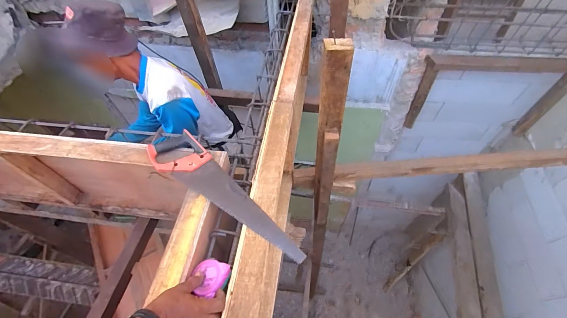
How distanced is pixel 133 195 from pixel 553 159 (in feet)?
5.296

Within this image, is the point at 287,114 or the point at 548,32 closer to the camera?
the point at 287,114

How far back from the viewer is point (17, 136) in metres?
0.772

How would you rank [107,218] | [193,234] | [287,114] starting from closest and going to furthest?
[193,234], [287,114], [107,218]

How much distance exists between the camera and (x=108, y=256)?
5.714ft

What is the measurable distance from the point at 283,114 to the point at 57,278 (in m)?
1.936

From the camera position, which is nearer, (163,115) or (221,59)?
(163,115)

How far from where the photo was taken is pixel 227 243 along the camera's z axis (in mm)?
768

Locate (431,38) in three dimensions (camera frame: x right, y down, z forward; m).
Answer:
(0.825, -0.671, 1.505)

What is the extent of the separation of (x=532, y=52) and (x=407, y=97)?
0.619 metres

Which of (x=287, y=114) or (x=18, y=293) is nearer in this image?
(x=287, y=114)

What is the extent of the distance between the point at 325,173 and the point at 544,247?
1.716 meters

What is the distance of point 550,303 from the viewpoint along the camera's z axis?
60.90 inches

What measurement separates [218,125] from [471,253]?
67.94 inches

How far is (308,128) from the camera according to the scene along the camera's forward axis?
2046 mm

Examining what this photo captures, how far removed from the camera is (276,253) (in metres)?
0.905

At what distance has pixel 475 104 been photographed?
5.847 feet

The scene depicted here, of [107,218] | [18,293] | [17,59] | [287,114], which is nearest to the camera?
[287,114]

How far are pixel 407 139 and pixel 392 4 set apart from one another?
1.096 m

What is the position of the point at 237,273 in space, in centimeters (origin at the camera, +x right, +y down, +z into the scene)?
(-9.4, 23.6, 55.9)

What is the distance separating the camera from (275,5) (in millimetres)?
1401

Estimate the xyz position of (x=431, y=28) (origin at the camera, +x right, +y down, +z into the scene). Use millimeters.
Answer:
(804, -708, 1467)

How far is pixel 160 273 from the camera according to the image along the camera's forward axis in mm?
560
